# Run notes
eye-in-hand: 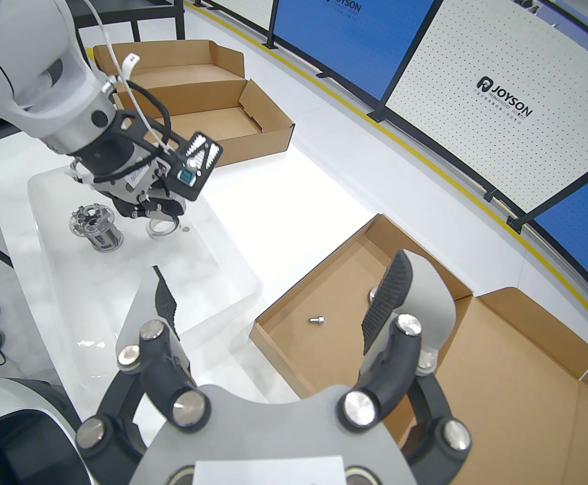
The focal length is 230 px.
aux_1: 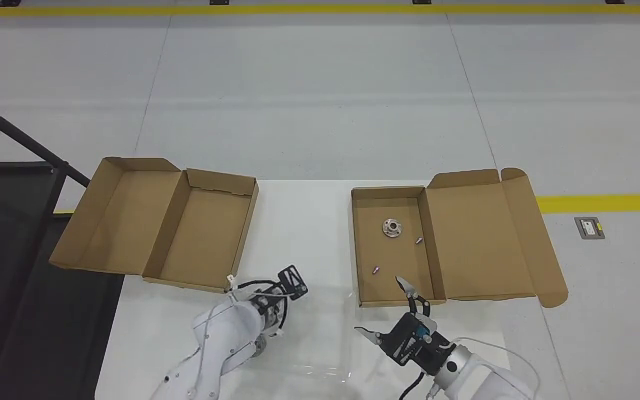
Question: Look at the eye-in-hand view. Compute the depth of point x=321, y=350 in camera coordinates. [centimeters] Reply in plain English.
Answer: Measured from the camera, point x=321, y=350 is 32.7 cm away.

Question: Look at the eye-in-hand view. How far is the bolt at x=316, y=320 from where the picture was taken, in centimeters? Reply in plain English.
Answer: The estimated depth of the bolt at x=316, y=320 from the camera is 34.1 cm.

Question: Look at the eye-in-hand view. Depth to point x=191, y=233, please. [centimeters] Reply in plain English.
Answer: Along the camera's viewing axis, point x=191, y=233 is 38.1 cm out.

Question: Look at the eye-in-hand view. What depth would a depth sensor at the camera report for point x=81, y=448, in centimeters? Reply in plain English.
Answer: The camera sees point x=81, y=448 at a depth of 5.4 cm.

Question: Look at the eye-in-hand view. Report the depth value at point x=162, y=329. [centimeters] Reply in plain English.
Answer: The distance from the camera to point x=162, y=329 is 7.7 cm.

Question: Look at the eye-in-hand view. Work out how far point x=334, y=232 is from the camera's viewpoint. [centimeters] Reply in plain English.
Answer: The z-distance from the camera to point x=334, y=232 is 45.6 cm.

